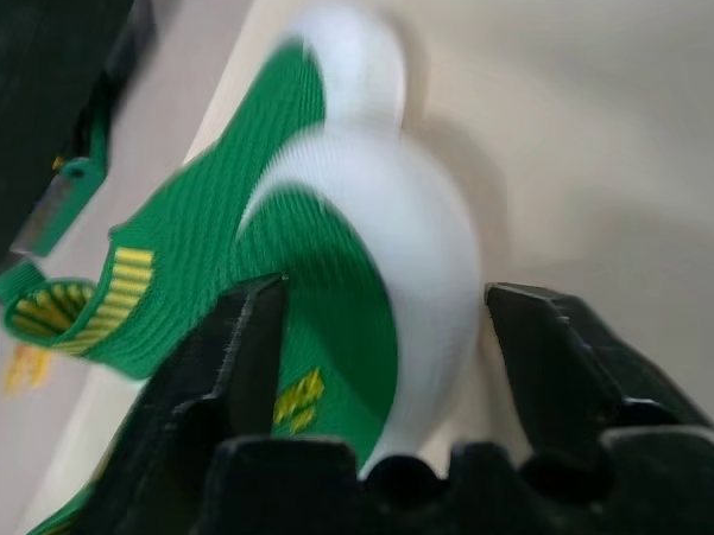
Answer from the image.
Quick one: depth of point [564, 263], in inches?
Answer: It's 3.8 inches away.
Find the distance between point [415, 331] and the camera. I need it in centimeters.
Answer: I'd say 9.8 centimeters.
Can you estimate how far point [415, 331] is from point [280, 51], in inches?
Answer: Estimated: 4.4 inches.
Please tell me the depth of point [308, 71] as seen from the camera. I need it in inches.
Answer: Depth: 5.8 inches.
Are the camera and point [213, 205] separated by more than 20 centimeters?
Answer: no
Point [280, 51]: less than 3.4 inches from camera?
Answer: no
